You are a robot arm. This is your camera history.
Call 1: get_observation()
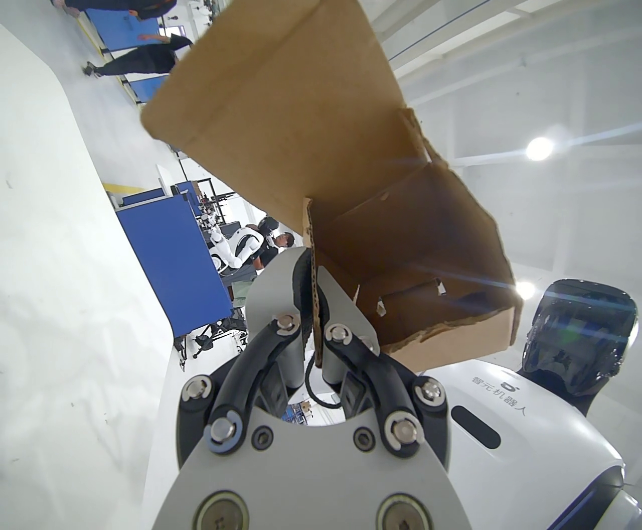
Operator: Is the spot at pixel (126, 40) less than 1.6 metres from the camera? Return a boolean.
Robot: false
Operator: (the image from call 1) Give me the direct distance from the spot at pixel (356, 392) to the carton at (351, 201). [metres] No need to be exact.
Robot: 0.1 metres
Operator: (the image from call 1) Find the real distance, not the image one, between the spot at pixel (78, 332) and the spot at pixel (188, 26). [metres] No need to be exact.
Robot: 6.9 metres
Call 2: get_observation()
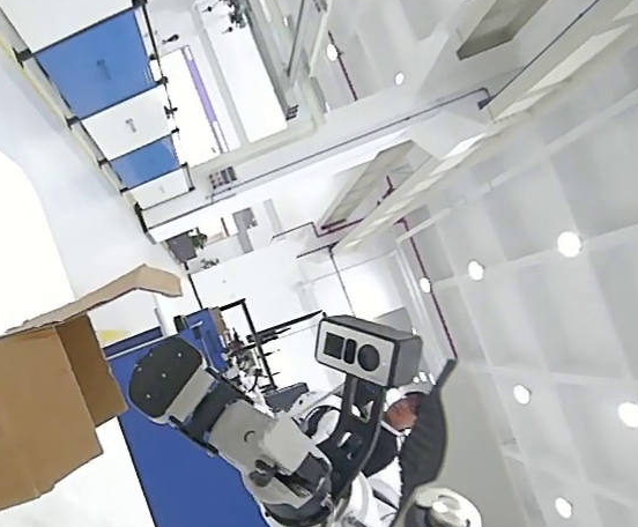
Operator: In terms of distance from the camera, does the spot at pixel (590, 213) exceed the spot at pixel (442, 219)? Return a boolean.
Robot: false
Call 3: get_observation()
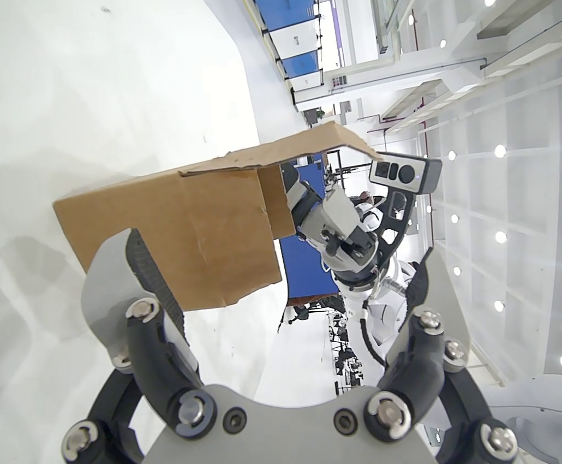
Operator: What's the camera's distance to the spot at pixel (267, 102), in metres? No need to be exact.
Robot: 3.9 metres
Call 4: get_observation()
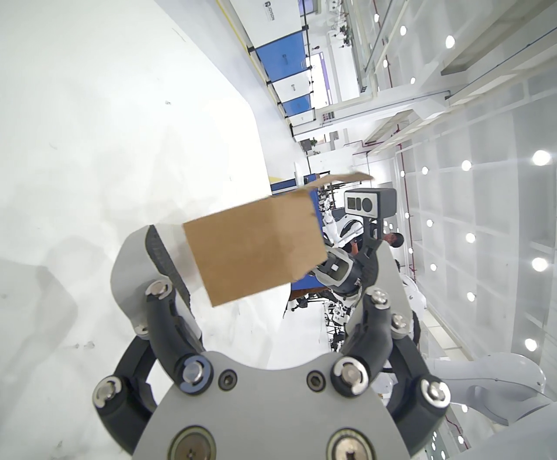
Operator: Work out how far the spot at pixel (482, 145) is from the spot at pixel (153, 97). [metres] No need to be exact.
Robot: 5.5 metres
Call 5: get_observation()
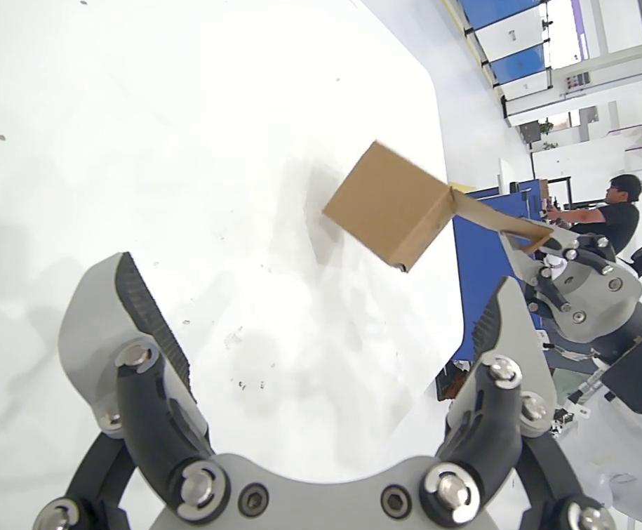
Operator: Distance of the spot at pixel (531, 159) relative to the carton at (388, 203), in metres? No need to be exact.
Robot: 6.7 metres
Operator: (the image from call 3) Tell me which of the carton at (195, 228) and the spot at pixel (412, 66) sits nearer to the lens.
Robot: the carton at (195, 228)
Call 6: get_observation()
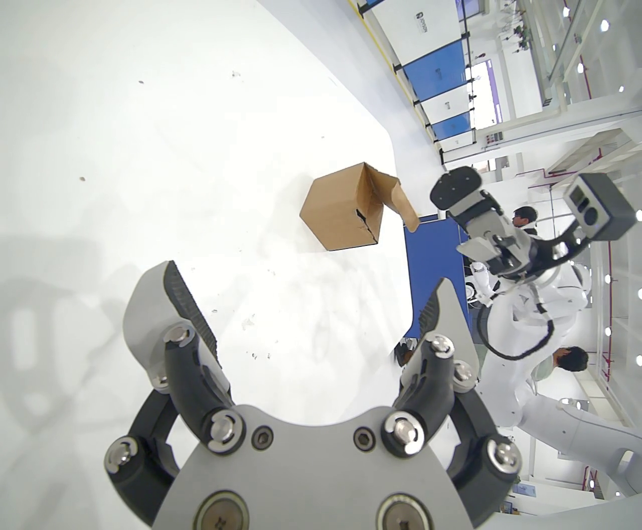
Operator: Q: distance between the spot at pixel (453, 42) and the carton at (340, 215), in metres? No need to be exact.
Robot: 4.7 metres
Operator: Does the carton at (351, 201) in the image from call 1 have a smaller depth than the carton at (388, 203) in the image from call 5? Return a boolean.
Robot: true
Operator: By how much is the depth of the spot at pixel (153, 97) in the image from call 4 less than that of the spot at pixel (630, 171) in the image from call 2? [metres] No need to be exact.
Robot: 4.7 metres
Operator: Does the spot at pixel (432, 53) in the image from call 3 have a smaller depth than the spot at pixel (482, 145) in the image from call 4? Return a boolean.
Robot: false
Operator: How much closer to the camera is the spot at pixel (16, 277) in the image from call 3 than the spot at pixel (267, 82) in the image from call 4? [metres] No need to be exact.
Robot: 4.2 metres
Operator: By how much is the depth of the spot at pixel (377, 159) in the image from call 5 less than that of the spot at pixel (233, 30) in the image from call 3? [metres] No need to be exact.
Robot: 2.6 metres
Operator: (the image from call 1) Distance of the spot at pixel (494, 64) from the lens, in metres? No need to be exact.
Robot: 3.7 metres
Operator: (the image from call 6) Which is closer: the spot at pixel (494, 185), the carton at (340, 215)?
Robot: the carton at (340, 215)
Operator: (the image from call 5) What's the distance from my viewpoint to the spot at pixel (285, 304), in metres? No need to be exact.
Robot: 0.3 metres
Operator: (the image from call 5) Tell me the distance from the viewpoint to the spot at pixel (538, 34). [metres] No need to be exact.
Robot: 4.2 metres
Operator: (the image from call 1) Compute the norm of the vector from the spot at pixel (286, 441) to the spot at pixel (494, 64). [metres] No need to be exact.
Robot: 5.9 metres
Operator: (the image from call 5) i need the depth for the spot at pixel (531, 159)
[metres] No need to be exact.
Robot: 5.7 metres
